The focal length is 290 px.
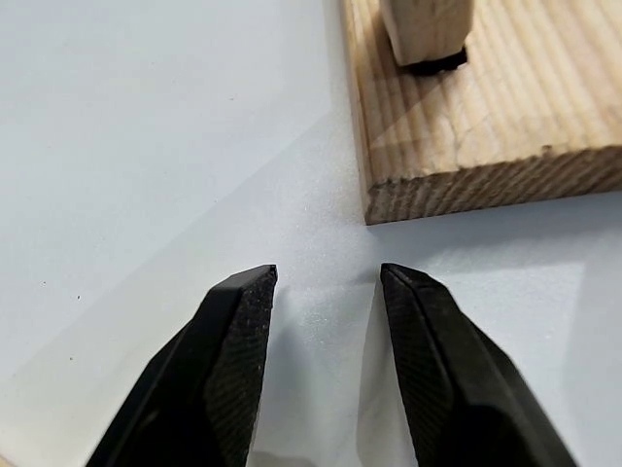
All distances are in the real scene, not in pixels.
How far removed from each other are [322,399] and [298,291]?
36mm

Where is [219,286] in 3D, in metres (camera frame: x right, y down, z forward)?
(-0.026, 0.009, 0.075)

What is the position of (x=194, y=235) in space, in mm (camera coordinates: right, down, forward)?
(-51, -7, 120)

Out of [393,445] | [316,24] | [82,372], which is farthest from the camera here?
[316,24]

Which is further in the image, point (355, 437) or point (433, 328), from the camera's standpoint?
point (355, 437)

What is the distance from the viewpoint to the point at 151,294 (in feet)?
0.378

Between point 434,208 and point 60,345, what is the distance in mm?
150

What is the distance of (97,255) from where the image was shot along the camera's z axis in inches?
4.94

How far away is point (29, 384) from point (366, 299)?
0.134 meters

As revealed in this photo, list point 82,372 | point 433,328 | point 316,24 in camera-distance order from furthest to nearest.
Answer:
point 316,24
point 82,372
point 433,328

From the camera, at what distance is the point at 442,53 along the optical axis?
3.28 inches

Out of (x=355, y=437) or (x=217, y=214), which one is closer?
(x=355, y=437)

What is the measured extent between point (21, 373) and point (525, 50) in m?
0.209

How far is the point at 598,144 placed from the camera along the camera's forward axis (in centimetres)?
7.2

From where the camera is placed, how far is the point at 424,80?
0.285 feet

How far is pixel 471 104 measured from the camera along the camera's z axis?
82 millimetres

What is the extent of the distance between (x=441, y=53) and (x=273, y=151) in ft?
0.228

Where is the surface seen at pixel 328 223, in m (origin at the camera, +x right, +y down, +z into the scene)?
(0.003, -0.011, 0.111)

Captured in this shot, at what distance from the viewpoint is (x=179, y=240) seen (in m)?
0.120

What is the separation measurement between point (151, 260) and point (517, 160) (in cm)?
13.0

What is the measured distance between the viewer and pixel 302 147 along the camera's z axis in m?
0.123

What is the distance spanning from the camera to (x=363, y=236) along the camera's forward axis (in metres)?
0.108
